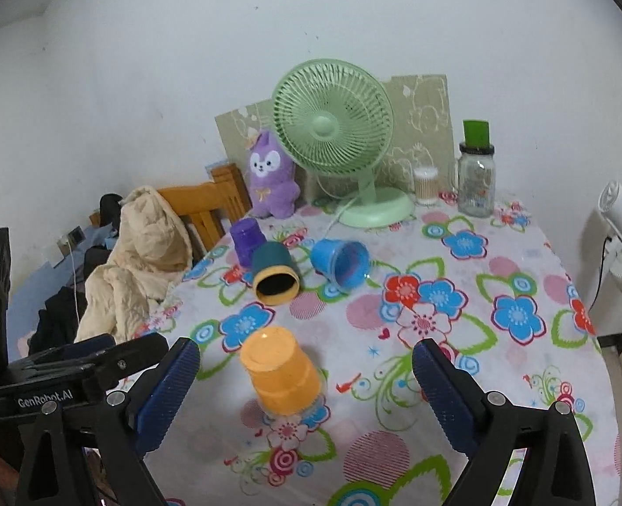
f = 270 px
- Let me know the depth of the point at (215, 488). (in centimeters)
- 17.6 centimeters
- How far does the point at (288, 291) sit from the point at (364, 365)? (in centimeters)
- 17.7 centimeters
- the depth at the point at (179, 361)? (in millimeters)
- 88 millimeters
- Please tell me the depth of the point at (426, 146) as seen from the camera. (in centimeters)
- 55.5 centimeters
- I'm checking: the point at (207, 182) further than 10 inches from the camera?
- Yes
